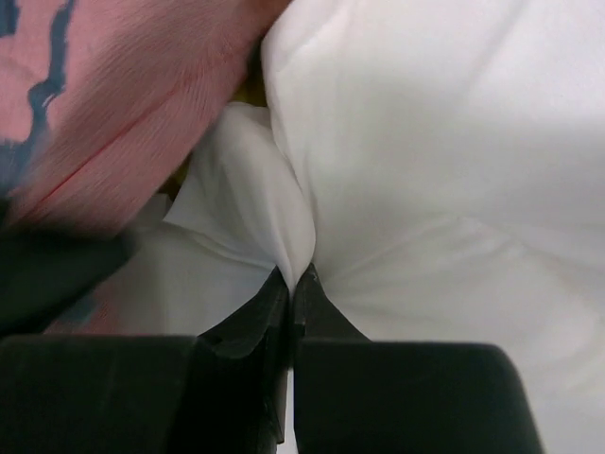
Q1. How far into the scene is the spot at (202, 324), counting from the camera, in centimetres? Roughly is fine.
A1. 16 centimeters.

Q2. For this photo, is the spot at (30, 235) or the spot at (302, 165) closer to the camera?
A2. The spot at (30, 235).

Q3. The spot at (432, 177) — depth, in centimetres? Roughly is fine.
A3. 13 centimeters.

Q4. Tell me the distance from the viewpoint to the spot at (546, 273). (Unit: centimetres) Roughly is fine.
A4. 13 centimeters.

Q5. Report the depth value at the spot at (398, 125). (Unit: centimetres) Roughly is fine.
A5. 13 centimeters.

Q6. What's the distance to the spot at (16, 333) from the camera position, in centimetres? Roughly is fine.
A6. 8 centimeters.

